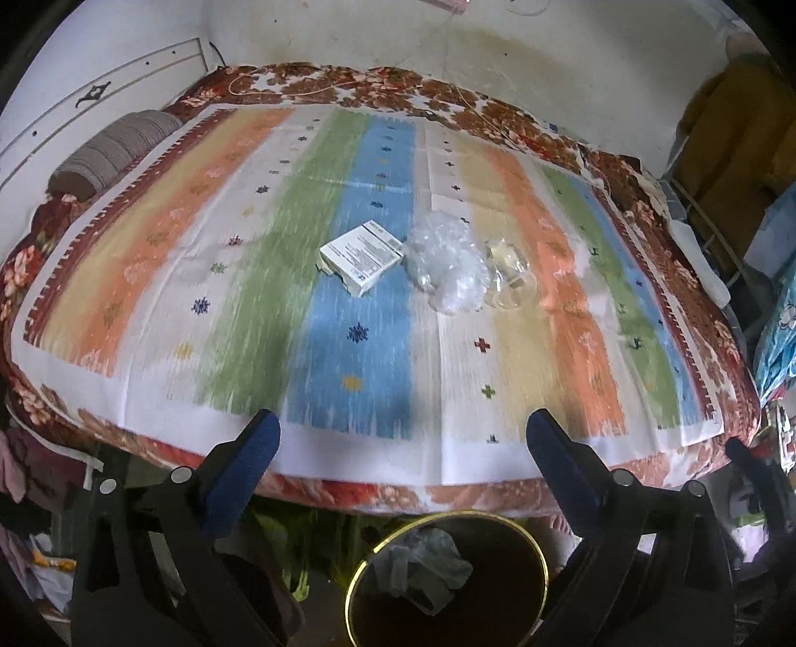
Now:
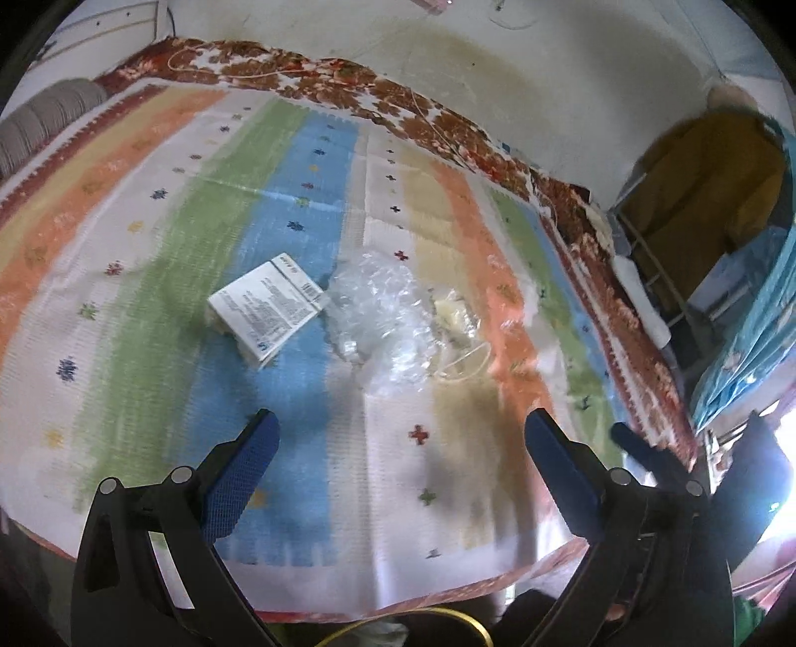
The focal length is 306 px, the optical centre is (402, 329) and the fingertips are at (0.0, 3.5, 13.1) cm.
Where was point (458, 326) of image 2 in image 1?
[511, 267]
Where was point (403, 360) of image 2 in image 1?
[465, 285]
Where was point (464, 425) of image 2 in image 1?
[520, 343]
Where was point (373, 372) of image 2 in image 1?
[443, 294]
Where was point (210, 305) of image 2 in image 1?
[321, 253]
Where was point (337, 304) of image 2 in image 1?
[414, 250]
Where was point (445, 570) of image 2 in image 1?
[502, 456]
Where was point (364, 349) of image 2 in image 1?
[436, 281]
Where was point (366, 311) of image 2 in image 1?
[436, 253]
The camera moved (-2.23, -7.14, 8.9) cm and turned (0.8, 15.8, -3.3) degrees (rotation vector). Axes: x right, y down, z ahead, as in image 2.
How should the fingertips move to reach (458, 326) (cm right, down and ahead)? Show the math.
Same point in image 1: (511, 267)
Lens distortion: too large to triangulate
Depth by eye ~ 34.1 cm
Right of the camera = (x - centre x) * depth / focal length = (458 - 402) * 34.1 / 306 = 6.2 cm
Down from the camera = (y - centre y) * depth / focal length = (326 - 329) * 34.1 / 306 = -0.3 cm
From the fingertips = (right, down, depth) - fingertips = (6.2, -0.3, 34.1) - (0.0, 3.5, 13.1) = (6.2, -3.8, 21.0) cm
Between the fingers? no
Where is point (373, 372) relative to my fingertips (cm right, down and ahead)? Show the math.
Same point in image 1: (443, 294)
Lens distortion: small
Corrected for the turn = (443, 294) rotated by (-0.8, -15.8, 3.3) degrees = (360, 298)
Shift in y = 298 - 372 = -74 px
Pixels from centre = 298 - 329 = -31 px
Depth = (focal length * move down - pixels from centre * move ahead) / shift = (306 * (-7.14) - (-31) * 8.9) / (-74) = (-2184.84 - (-275.9)) / (-74) = -1908.94 / (-74) = 25.8 cm
Right of the camera = (x - centre x) * depth / focal length = (373 - 402) * 25.8 / 306 = -2.4 cm
Down from the camera = (y - centre y) * depth / focal length = (372 - 329) * 25.8 / 306 = 3.6 cm
From the fingertips = (right, down, depth) - fingertips = (-2.4, 3.6, 25.8) - (0.0, 3.5, 13.1) = (-2.4, 0.1, 12.7) cm
Between the fingers? no
